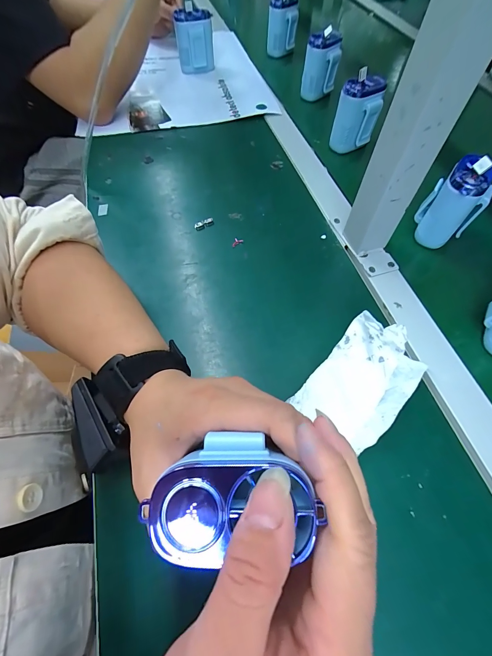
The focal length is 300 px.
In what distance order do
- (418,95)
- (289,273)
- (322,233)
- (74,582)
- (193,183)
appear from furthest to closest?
(193,183) > (322,233) > (289,273) > (418,95) > (74,582)

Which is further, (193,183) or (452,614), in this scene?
(193,183)

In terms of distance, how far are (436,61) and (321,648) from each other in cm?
31.9

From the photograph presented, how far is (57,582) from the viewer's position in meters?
0.169

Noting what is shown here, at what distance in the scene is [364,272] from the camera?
13.16 inches

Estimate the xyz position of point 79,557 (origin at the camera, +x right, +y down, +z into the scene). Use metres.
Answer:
(-0.108, 0.148, 0.191)

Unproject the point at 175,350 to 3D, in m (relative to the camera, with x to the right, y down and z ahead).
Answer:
(-0.053, 0.017, 0.225)

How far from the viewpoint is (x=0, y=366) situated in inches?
6.86

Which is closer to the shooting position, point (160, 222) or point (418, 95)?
point (418, 95)

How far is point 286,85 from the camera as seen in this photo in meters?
0.550

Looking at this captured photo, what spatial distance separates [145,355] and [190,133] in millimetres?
444

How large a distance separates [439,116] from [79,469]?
15.73 inches

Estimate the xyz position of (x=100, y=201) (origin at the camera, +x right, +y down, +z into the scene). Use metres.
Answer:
(-0.197, -0.171, 0.399)

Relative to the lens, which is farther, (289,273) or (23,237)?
(289,273)

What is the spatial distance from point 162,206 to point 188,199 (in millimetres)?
36

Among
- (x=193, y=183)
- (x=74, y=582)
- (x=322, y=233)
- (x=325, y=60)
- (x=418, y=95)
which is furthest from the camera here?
(x=325, y=60)

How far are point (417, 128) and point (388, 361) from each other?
188 millimetres

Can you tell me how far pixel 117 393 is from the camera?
19.9 centimetres

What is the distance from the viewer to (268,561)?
0.318 ft

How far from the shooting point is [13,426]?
0.601 feet

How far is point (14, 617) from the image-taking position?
0.144m

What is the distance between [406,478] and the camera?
236 millimetres

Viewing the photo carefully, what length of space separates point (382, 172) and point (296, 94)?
40.5 centimetres
